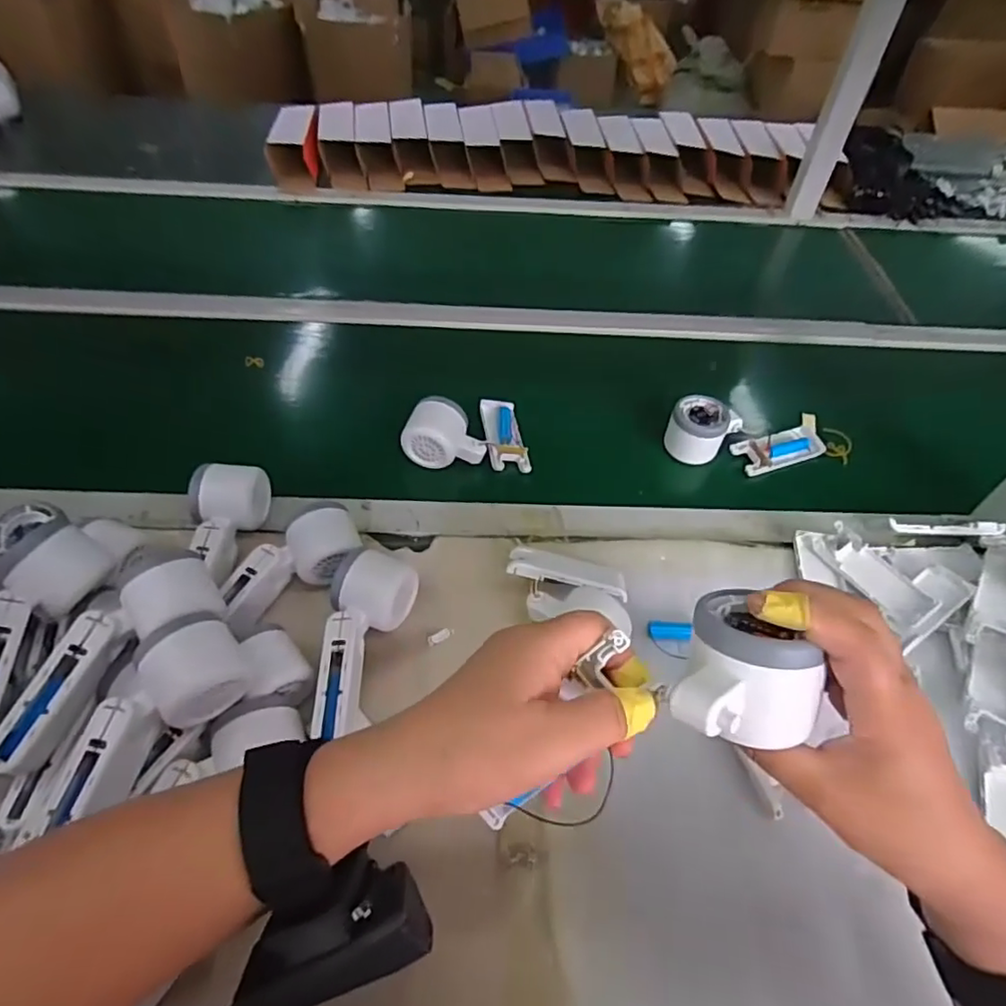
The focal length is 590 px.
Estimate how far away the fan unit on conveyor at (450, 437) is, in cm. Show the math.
Endpoints: (400, 444), (529, 450)
True size ≈ 13.8 cm
Size in pixels = sqrt((529 - 400)^2 + (450 - 444)^2) = 129 px
Distance = focal length * true size / size in pixels = 590 * 13.8 / 129 = 63.1 cm
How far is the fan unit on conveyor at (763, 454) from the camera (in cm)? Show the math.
Endpoints: (667, 423), (826, 452)
True size ≈ 17.8 cm
Size in pixels = sqrt((826 - 667)^2 + (452 - 423)^2) = 162 px
Distance = focal length * true size / size in pixels = 590 * 17.8 / 162 = 64.8 cm
